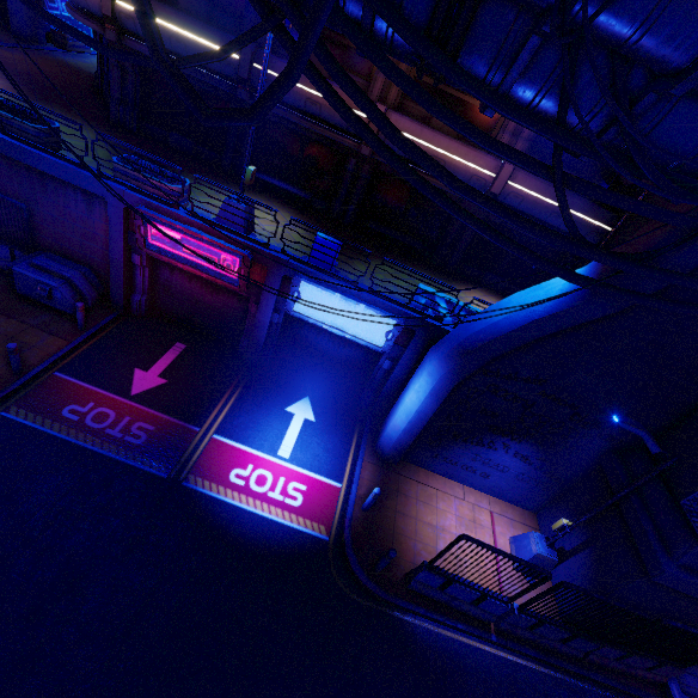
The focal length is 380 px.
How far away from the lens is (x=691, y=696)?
1078 cm

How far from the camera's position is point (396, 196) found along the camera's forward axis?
16424 millimetres

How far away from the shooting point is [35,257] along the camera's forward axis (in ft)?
42.0

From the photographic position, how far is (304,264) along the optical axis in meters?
12.1

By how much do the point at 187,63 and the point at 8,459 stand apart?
33.0 ft

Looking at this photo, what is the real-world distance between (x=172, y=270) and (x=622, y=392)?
1492 centimetres

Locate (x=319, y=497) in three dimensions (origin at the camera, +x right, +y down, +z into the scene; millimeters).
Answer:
(-885, 4548, 11638)

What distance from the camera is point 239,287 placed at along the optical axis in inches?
499

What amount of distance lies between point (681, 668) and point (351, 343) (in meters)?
13.2

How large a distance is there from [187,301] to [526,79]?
12985mm

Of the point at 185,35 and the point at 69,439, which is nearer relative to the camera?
the point at 69,439

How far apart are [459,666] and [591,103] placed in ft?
39.4

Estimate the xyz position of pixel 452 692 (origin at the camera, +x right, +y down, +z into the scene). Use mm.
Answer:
(2466, 8185, 9027)

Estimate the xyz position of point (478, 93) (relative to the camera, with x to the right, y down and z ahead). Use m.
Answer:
(1.64, -3.21, 4.83)

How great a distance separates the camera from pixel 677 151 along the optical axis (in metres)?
5.06

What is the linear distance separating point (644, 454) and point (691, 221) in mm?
8491

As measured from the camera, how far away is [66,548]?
857 centimetres

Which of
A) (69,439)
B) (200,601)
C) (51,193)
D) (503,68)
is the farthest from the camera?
(51,193)

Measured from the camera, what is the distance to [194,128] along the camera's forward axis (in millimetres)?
16442

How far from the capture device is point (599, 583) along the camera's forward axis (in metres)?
10.4

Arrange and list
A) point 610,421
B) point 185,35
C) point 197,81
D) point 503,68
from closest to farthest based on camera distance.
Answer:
point 503,68 < point 610,421 < point 185,35 < point 197,81

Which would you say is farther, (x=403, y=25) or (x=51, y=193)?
(x=51, y=193)

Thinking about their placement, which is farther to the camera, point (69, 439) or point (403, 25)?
point (69, 439)
